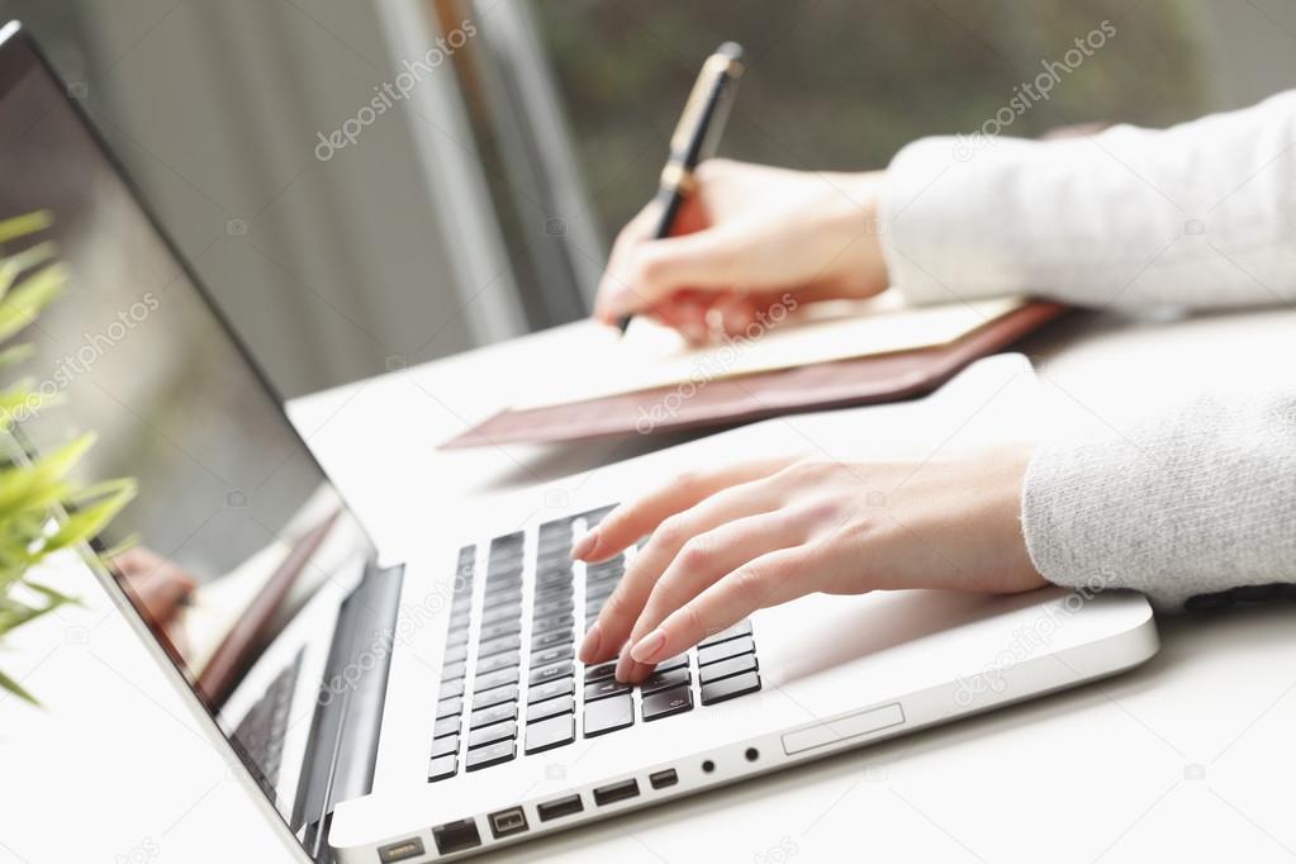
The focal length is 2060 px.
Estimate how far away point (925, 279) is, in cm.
78.4
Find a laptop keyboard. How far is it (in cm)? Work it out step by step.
Pixel: (542, 656)
Edge pixels: (446, 656), (754, 656)
Apparent size = 754 - 446 = 308 px
Physical size: about 8.9 cm
Depth = focal length * physical size / apparent size = 2060 * 8.9 / 308 = 59.5 cm
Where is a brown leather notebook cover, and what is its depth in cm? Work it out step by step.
Pixel: (763, 390)
Edge pixels: (446, 447), (1063, 307)
Apparent size = sqrt((1063 - 446)^2 + (447 - 307)^2) = 633 px
Physical size: about 22.8 cm
Depth = focal length * physical size / apparent size = 2060 * 22.8 / 633 = 74.2 cm
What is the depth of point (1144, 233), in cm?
72.8
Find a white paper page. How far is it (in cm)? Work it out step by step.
Pixel: (763, 346)
Edge pixels: (517, 404), (1022, 303)
Apparent size = sqrt((1022 - 517)^2 + (404 - 303)^2) = 515 px
Physical size: about 20.1 cm
Depth = focal length * physical size / apparent size = 2060 * 20.1 / 515 = 80.4 cm
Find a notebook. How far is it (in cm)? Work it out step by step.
Pixel: (758, 369)
Edge pixels: (447, 442), (1064, 307)
Apparent size = sqrt((1064 - 447)^2 + (442 - 307)^2) = 632 px
Physical size: about 23.5 cm
Depth = focal length * physical size / apparent size = 2060 * 23.5 / 632 = 76.6 cm
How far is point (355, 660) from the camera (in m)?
0.644
